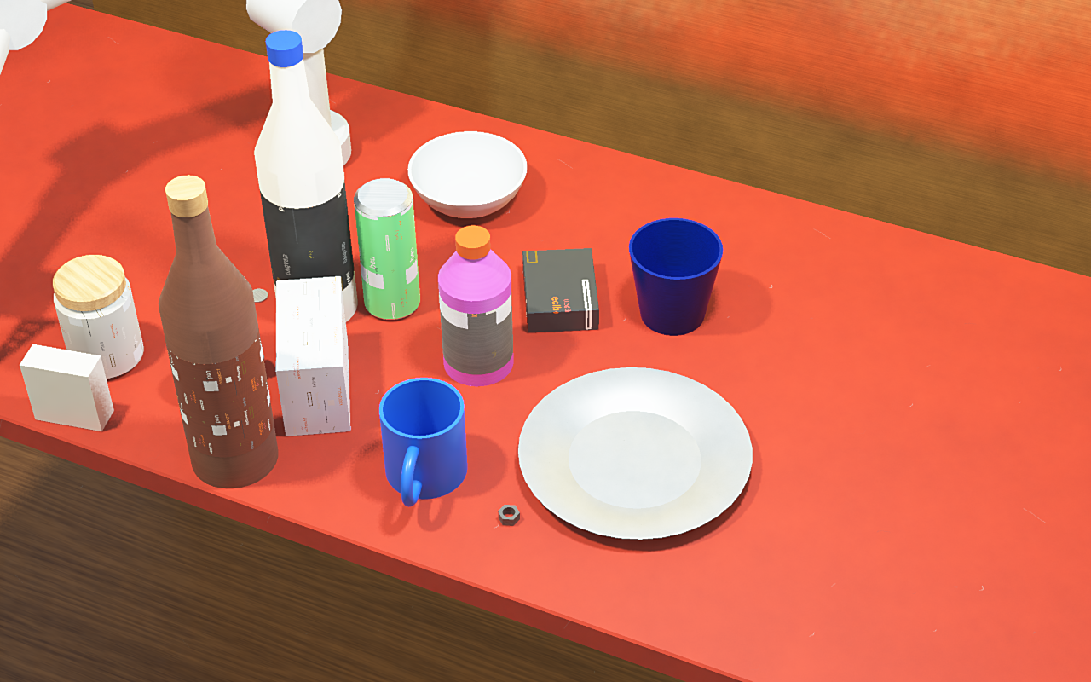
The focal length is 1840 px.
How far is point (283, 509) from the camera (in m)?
1.57
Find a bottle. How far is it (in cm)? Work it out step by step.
Location: (303, 179)
Opposite edges: (259, 182), (342, 172)
Span in pixels = sqrt((342 - 259)^2 + (182 - 172)^2) = 84 px
Actual span ≈ 7.3 cm
Distance = focal length * actual span / span in pixels = 1840 * 7.3 / 84 = 159.9 cm
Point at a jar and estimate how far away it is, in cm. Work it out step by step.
Location: (98, 312)
Opposite edges: (82, 257), (112, 377)
Span in pixels = sqrt((112 - 82)^2 + (377 - 257)^2) = 124 px
Actual span ≈ 11.2 cm
Distance = focal length * actual span / span in pixels = 1840 * 11.2 / 124 = 166.2 cm
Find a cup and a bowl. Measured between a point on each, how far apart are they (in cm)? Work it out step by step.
Cup: at (674, 258), depth ≈ 173.7 cm
Bowl: at (467, 173), depth ≈ 188.7 cm
Difference across the image ≈ 22.2 cm
Depth difference = 188.7 - 173.7 = 15.0 cm
Straight-line distance = sqrt(difference across the image^2 + depth difference^2) = sqrt(22.2^2 + 15.0^2) = 26.8 cm
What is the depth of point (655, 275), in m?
1.66
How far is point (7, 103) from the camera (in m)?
1.99
